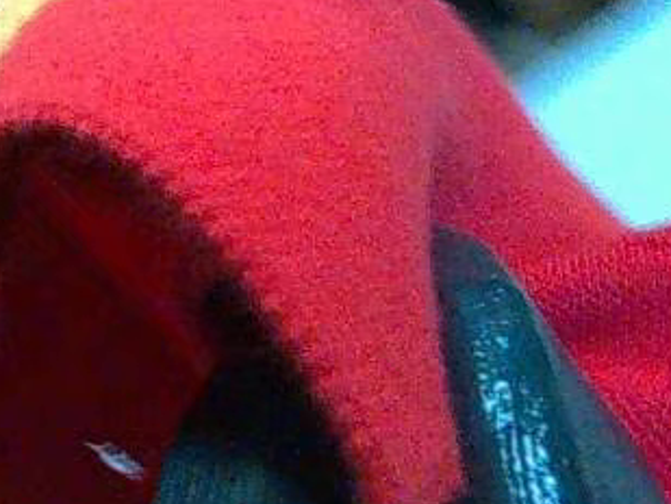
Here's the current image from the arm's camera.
Input: Which is the more distant of point (602, 276) and point (604, 409)?
Output: point (602, 276)
Input: how far is point (565, 426) from point (570, 213) in real life
Give it in cm.
Output: 5.7
Input: which of point (570, 213) and point (168, 153) does the camera see from farther away
Output: point (570, 213)
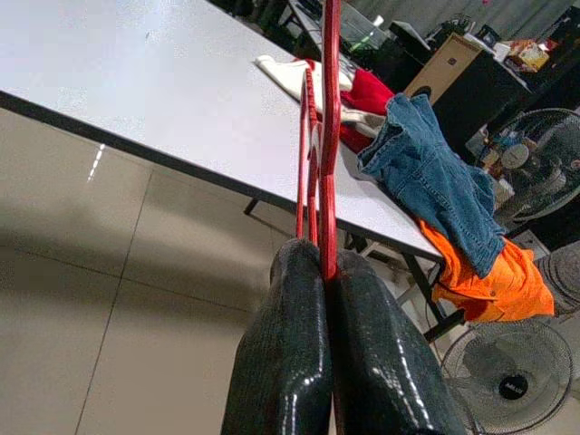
Input: Which is the more distant of point (292, 342) and point (406, 192)?
Output: point (406, 192)
Input: how far is point (478, 49) from point (372, 328) in real life
Give it in cm.
Output: 153.5
Input: which of point (372, 328) and point (33, 33) does the camera see from farther away
Output: point (33, 33)
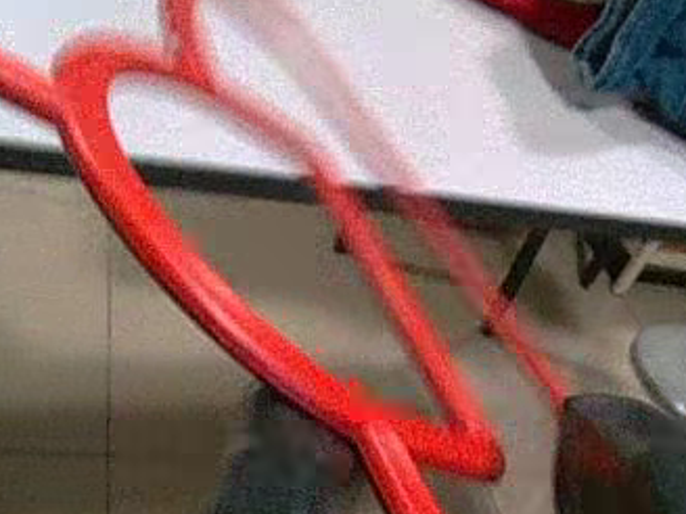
Input: Which is the more distant of point (634, 40) and point (235, 460)?
Output: point (634, 40)
Input: how far is point (674, 205) from point (618, 466) in real life
Give it in cm.
Output: 52.3
Input: which of point (580, 84) and point (496, 170) does the camera see from farther away
Output: point (580, 84)
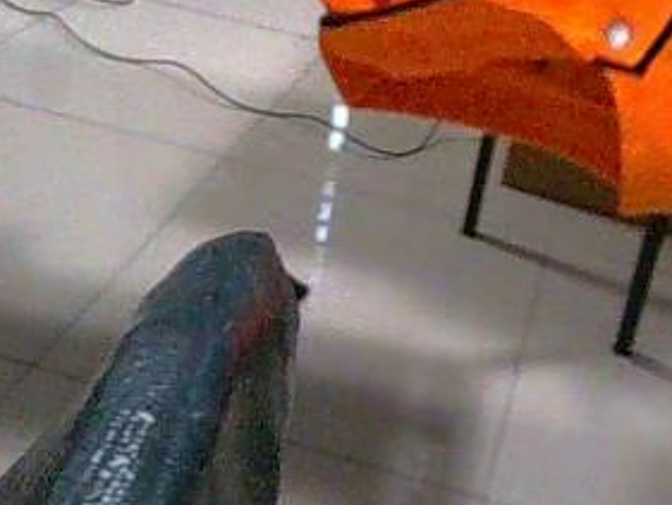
Input: Which is the more distant of point (536, 132) and point (175, 415)?
Output: point (536, 132)
Input: how far is point (175, 415) from point (104, 491) in real life
Give it in cm.
Output: 0.7
Input: which of point (505, 32) and point (29, 477) does the camera see from farther away
Output: point (505, 32)
